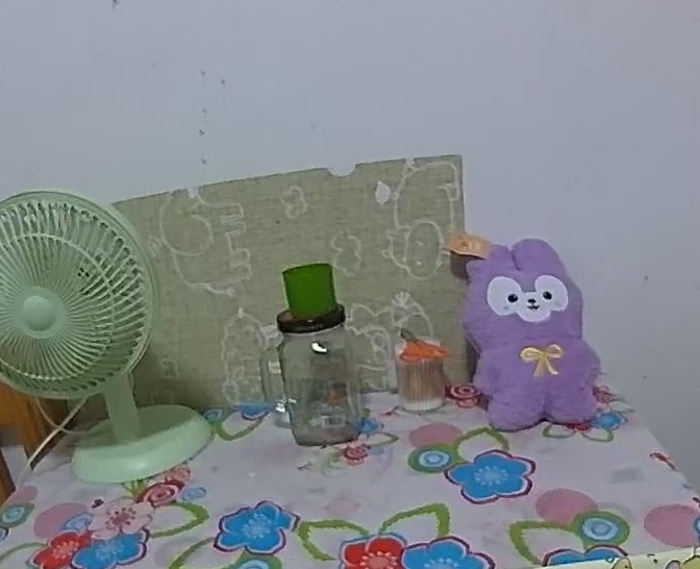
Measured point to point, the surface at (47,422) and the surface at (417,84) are 0.646 m apart.
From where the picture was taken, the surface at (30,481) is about 0.671 m away.
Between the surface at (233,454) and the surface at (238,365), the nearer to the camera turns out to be the surface at (233,454).
